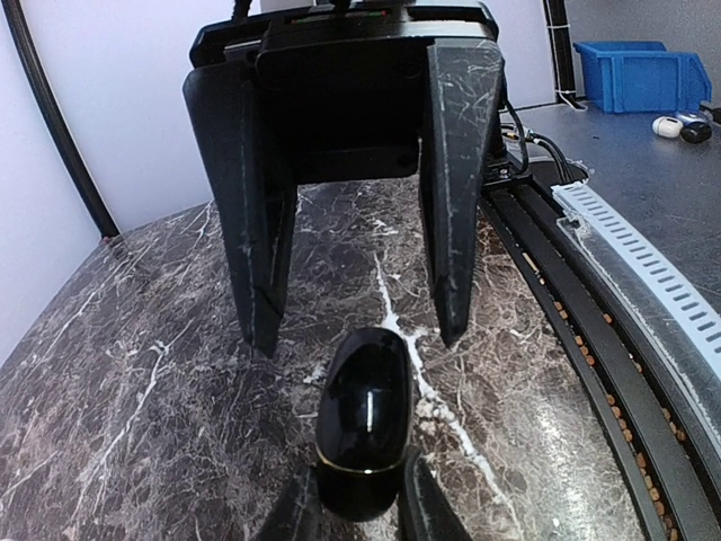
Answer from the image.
Q: Depth of pixel [77, 520] minus depth of the charging case @ [361, 411]? (Unit: cm)
A: Roughly 11 centimeters.
Q: Tell me the distance from the camera to pixel [139, 294]. (Unit: cm)
A: Roughly 45 centimeters.
Q: What is the depth value of pixel [613, 203]? (Unit: cm)
A: Roughly 33 centimeters.
Q: Can you tell me which is farther away, pixel [382, 158] or pixel [334, 103]?
A: Pixel [382, 158].
